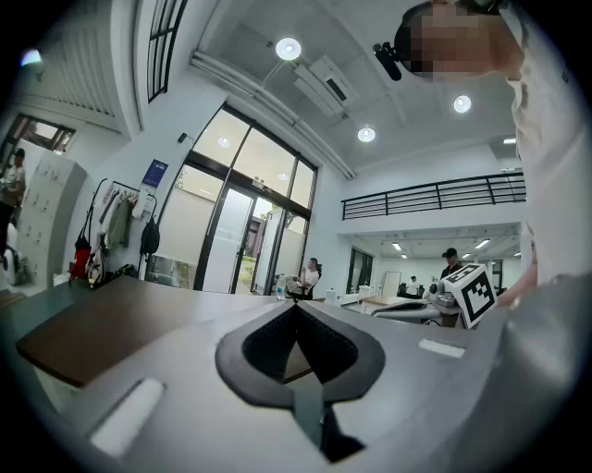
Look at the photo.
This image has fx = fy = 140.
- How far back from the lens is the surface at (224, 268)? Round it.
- 263 centimeters
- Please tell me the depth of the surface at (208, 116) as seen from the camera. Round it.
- 212 centimeters
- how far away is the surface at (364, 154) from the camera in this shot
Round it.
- 444 centimeters
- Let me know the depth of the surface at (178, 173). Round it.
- 202 centimeters
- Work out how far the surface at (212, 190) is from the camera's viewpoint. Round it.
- 251 centimeters
